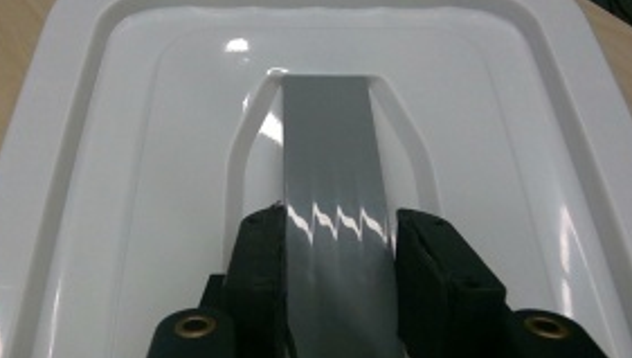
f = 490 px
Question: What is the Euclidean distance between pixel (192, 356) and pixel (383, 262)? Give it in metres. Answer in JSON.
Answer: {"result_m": 0.053}

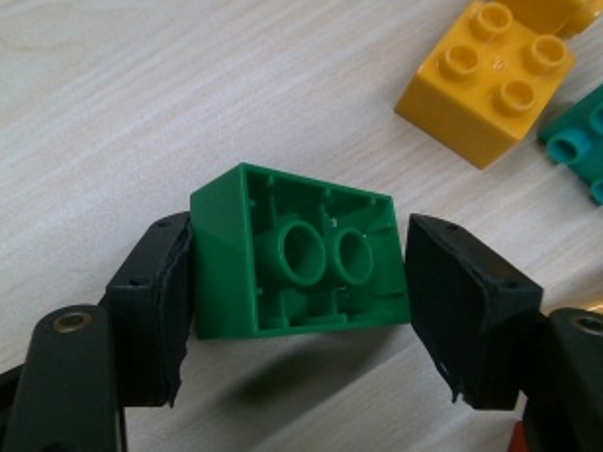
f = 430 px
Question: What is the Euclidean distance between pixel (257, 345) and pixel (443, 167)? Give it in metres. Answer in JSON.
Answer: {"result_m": 0.073}

